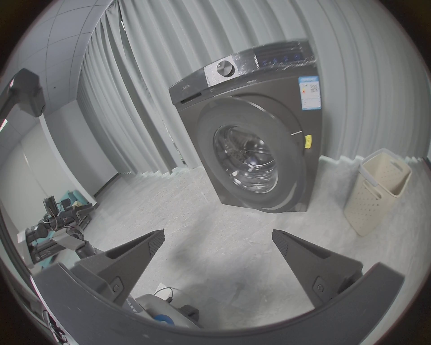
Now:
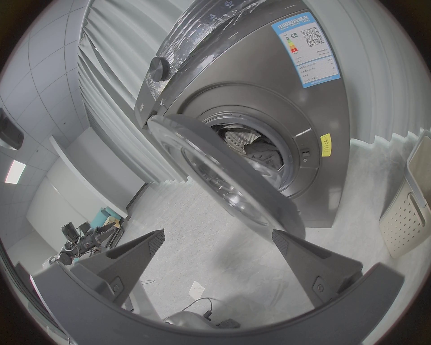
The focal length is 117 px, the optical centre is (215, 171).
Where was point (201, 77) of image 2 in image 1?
[252, 87]
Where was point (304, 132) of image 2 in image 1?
[298, 132]
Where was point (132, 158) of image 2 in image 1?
[115, 142]
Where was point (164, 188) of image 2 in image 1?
[140, 180]
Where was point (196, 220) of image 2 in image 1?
[182, 209]
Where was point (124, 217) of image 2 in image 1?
[93, 204]
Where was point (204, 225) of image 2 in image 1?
[192, 212]
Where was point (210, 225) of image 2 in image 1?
[198, 212]
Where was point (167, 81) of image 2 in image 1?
[227, 78]
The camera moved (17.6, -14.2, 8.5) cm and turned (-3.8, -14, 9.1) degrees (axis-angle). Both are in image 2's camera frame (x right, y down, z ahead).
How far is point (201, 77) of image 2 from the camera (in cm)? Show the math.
In image 1: (252, 87)
Lens distortion: too large to triangulate
Depth by eye ~ 19.0 cm
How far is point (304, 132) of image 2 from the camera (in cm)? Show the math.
In image 1: (298, 132)
Lens distortion: too large to triangulate
Depth by eye ~ 18.7 cm
